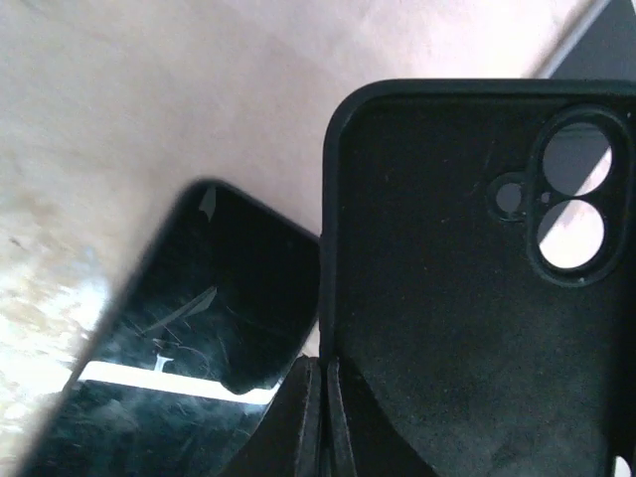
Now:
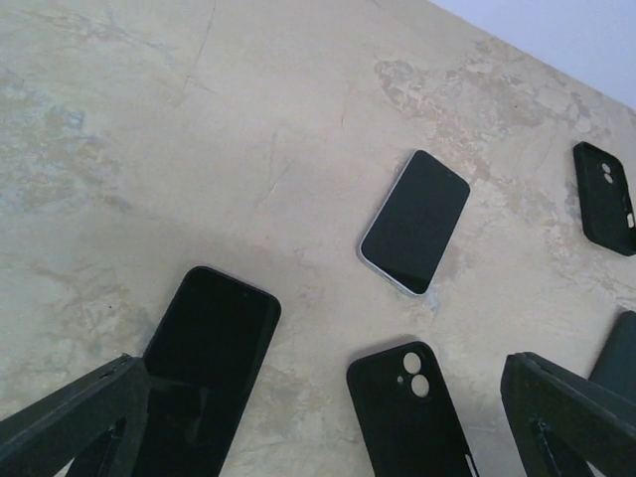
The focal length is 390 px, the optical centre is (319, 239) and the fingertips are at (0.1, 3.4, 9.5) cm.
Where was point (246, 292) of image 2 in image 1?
[291, 239]
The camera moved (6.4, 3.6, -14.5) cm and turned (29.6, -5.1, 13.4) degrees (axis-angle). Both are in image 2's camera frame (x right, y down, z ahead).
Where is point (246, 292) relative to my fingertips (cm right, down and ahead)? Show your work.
Same point in image 1: (291, 239)
Lens distortion: small
Without the rotation = (291, 239) rotated by (-29.6, 5.1, -13.4) degrees = (352, 462)
Parallax in y = 462 − 292 = 170 px
Pixels from centre = 462 − 239 = 223 px
Depth = (focal length × move down − pixels from centre × move ahead) / parallax = (390 × 3.6 − 223 × (-14.5)) / 170 = (1404 − (-3233.5)) / 170 = 4637.5 / 170 = 27.3 cm
Right of the camera = (x − centre x) × depth / focal length = (246 − 319) × 27.3 / 390 = -5.1 cm
Down from the camera = (y − centre y) × depth / focal length = (292 − 239) × 27.3 / 390 = 3.7 cm
Offset = (right, down, depth) − fingertips = (-5.1, 3.7, 27.3) − (0.1, 3.4, 9.5) = (-5.2, 0.3, 17.8) cm
If I closed now, would that point be between the fingertips? no
